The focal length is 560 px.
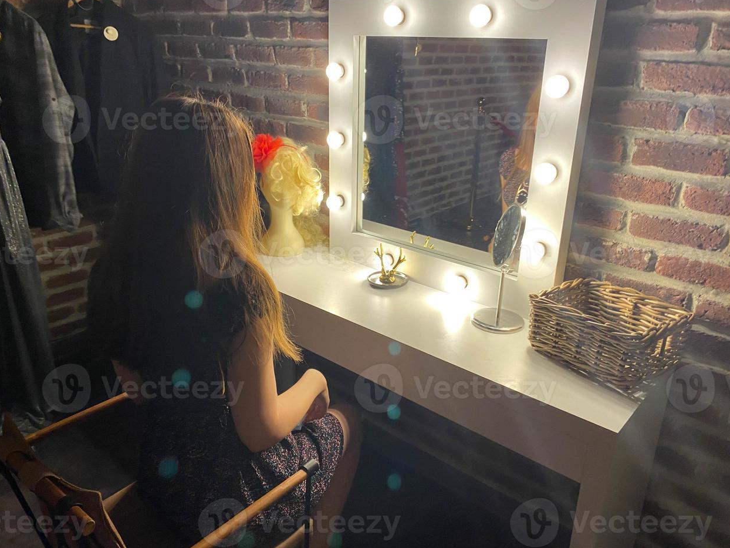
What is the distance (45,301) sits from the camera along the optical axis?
2176mm

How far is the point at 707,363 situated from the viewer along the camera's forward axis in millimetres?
1197

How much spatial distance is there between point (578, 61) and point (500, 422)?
77 cm

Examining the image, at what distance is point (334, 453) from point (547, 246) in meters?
0.70

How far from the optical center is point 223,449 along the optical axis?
3.70 feet

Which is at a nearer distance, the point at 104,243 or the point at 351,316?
the point at 104,243

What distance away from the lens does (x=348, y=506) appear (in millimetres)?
1711

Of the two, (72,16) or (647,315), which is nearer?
(647,315)

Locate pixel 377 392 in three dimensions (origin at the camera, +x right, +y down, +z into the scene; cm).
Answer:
(4, 41, 192)

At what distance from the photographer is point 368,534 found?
5.33 feet

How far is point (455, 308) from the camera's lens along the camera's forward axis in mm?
1455

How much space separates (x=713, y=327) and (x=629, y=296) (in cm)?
18

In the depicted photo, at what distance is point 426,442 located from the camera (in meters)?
1.86

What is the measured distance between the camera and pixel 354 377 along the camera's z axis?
1.98 meters

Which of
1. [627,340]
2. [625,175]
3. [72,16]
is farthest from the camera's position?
[72,16]

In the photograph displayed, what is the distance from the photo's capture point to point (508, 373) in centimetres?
115

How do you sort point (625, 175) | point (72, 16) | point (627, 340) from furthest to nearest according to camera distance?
point (72, 16), point (625, 175), point (627, 340)

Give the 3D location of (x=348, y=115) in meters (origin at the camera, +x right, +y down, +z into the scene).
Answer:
(-0.05, -0.47, 1.64)

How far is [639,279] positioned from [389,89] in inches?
32.1

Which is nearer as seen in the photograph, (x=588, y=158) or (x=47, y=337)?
(x=588, y=158)

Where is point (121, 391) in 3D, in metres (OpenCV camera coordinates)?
(-0.90, 0.43, 2.07)

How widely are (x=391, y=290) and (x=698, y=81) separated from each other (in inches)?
33.5

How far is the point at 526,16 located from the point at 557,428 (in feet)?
2.86
